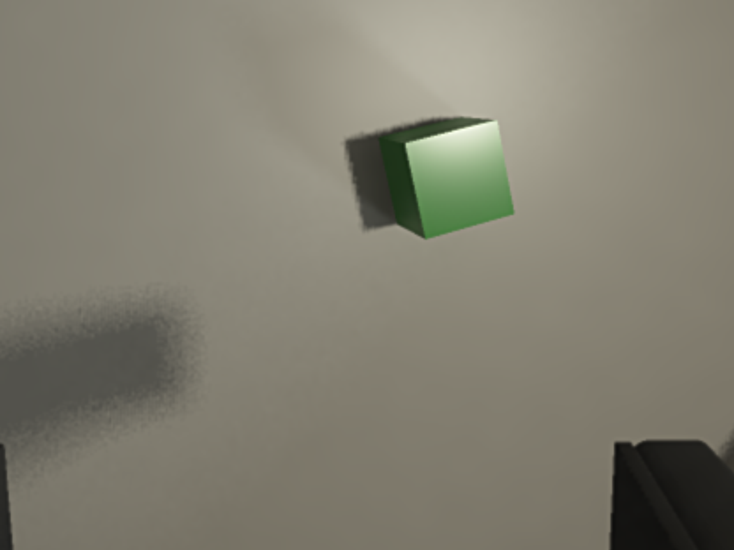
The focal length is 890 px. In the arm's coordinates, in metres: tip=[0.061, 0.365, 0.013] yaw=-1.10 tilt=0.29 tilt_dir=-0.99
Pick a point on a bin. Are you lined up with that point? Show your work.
Bin: pixel (244, 261)
Spot straight below the gripper: (220, 302)
Gap right in the image ≈ 0.006 m
Gap up in the image ≈ 0.009 m
Image right, in the arm's axes = (cos(yaw), sin(yaw)) = (cos(-1.10), sin(-1.10)) = (0.454, -0.891)
Image up, in the arm's axes = (-sin(yaw), cos(yaw)) = (0.891, 0.454)
Move = gap right × image right + gap up × image up = 0.006 × (0.454, -0.891) + 0.009 × (0.891, 0.454) = (0.011, -0.001) m
New position = tip + move = (0.061, 0.365) + (0.011, -0.001) = (0.072, 0.364) m
Distance to move = √(0.011² + (-0.001)²) = 0.011 m
Lined up (within 0.02 m)? 0.011 < 0.02, so yes
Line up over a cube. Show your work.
Cube: pixel (447, 175)
Spot straight below the gripper: (220, 302)
Gap right in the image ≈ 0.048 m
Gap up in the image ≈ 0.031 m
Image right, in the arm's axes = (cos(yaw), sin(yaw)) = (cos(-1.10), sin(-1.10)) = (0.454, -0.891)
Image up, in the arm's axes = (-sin(yaw), cos(yaw)) = (0.891, 0.454)
Move = gap right × image right + gap up × image up = 0.048 × (0.454, -0.891) + 0.031 × (0.891, 0.454) = (0.049, -0.029) m
New position = tip + move = (0.061, 0.365) + (0.049, -0.029) = (0.110, 0.336) m
Distance to move = √(0.049² + (-0.029)²) = 0.057 m
Already lined up (within 0.02 m)? 0.057 ≥ 0.02, so no
